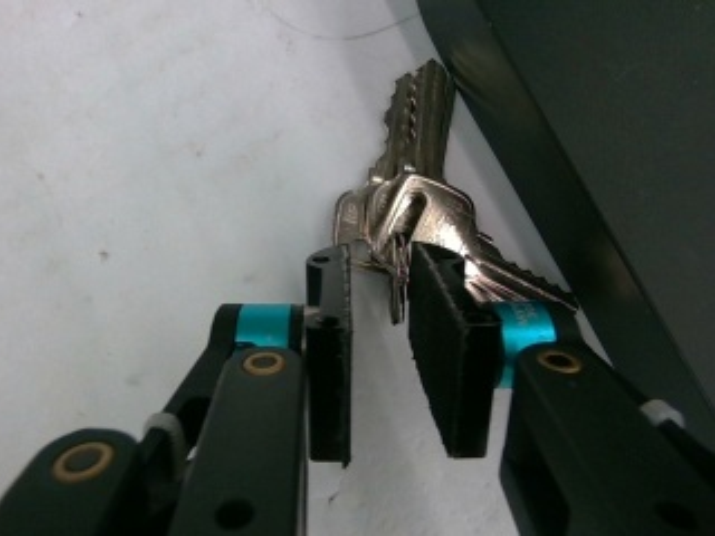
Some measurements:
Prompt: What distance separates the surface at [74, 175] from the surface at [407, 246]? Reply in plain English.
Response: It comes to 3.5 inches.

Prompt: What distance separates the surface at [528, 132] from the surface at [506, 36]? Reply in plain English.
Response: It comes to 1.5 inches.

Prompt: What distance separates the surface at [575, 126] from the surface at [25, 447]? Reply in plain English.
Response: It comes to 6.3 inches.

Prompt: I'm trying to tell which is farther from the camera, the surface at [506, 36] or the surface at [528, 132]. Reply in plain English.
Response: The surface at [506, 36] sits farther back.

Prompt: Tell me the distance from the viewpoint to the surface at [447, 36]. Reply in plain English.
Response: Its depth is about 4.6 inches.

